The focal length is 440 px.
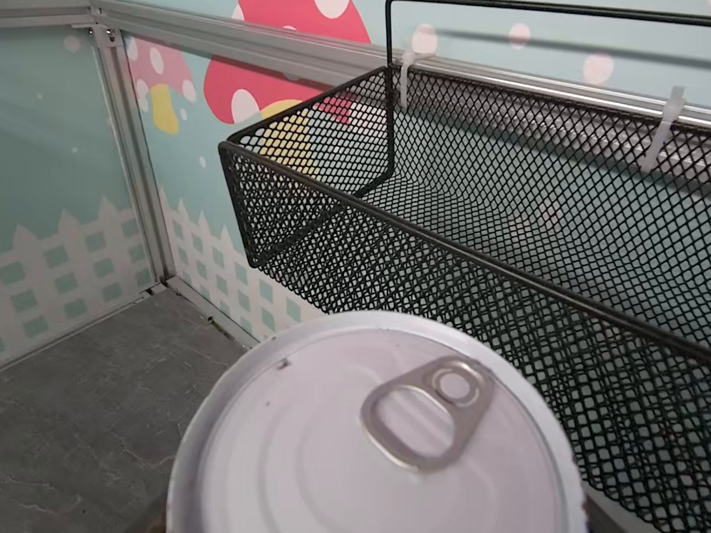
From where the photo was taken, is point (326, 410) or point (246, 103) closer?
point (326, 410)

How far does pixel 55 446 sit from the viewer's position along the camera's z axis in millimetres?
553

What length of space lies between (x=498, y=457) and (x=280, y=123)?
0.219 meters

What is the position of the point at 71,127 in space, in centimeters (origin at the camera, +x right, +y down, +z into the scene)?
(-42.3, -19.6, 67.0)

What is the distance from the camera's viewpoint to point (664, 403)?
0.405 ft

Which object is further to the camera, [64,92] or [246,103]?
[64,92]

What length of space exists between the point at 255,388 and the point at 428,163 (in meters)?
0.285

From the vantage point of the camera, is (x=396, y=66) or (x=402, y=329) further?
(x=396, y=66)

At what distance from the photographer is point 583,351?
5.25 inches

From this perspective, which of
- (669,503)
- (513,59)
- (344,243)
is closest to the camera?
(669,503)

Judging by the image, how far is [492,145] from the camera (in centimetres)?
29.2

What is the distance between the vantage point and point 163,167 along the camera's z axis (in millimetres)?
726

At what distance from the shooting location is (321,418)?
8.6 centimetres

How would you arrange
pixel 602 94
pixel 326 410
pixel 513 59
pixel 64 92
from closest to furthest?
1. pixel 326 410
2. pixel 602 94
3. pixel 513 59
4. pixel 64 92

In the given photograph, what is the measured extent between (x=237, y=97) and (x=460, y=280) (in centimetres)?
45.3

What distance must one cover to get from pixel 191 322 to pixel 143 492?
272mm

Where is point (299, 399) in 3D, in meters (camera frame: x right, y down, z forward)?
(-0.011, 0.025, 0.089)

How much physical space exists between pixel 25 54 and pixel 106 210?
0.778ft

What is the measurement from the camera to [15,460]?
0.536 m

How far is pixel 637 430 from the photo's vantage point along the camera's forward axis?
0.133 meters

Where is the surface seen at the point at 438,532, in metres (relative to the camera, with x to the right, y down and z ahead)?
(0.014, 0.041, 0.073)

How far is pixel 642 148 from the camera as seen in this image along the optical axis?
231 millimetres

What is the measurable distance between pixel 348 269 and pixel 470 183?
16.6 centimetres
